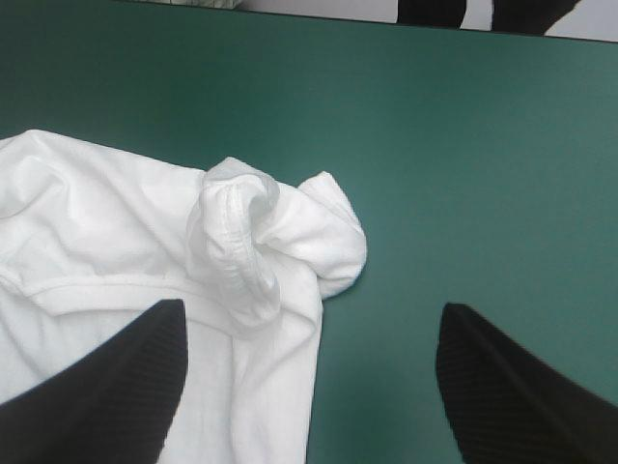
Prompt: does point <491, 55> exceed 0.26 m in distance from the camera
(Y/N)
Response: Y

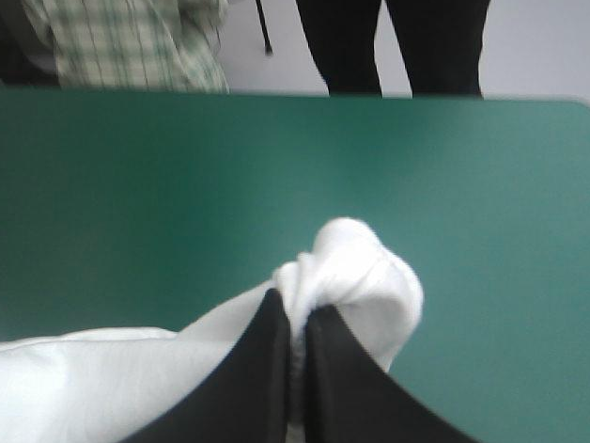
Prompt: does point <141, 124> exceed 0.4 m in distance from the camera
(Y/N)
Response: Y

